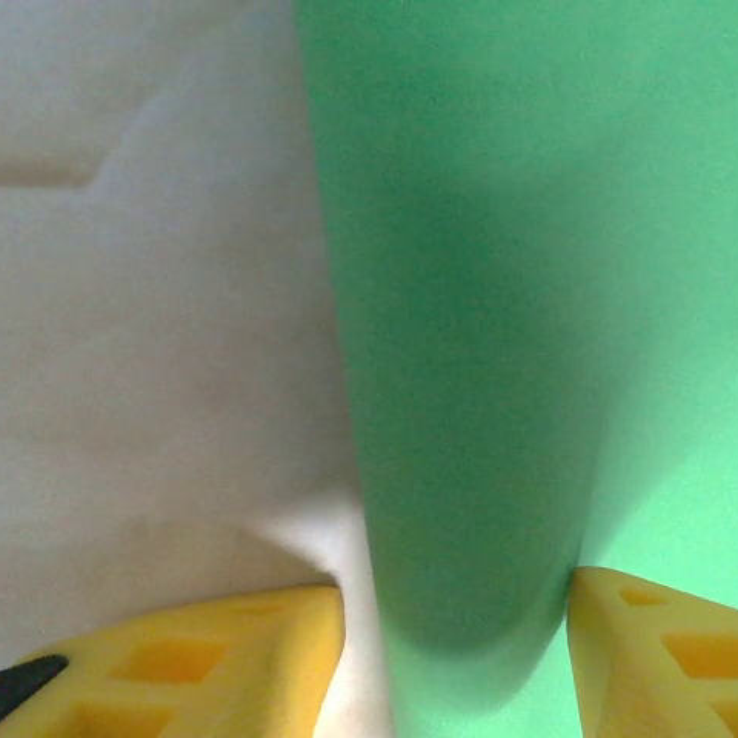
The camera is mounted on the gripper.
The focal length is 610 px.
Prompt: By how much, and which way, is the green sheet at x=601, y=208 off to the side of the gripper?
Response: 1.8 centimeters right

